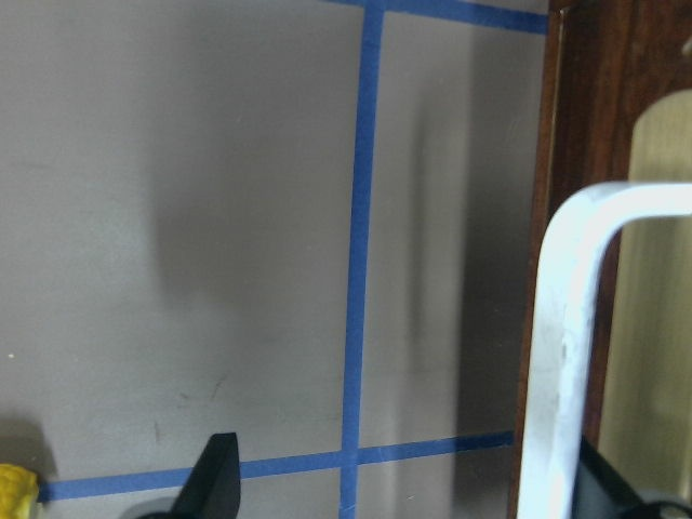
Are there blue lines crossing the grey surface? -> Yes, there are.
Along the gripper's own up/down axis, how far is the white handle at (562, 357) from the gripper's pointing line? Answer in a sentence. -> In the end effector frame, the vertical misalignment between the approach axis and the white handle at (562, 357) is 3.5 cm up.
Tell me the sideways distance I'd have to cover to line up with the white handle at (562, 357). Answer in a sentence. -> Lining my fingers up with the white handle at (562, 357) takes a sideways move of 4.4 cm to the right.
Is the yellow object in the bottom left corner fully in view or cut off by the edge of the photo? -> Cut off by the edge
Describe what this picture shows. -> A close view of a grey surface marked with blue lines, with a curved white handle in front of a brown wooden-looking object on the right, a bit of something yellow at the lower left, and dark gripper parts along the bottom.
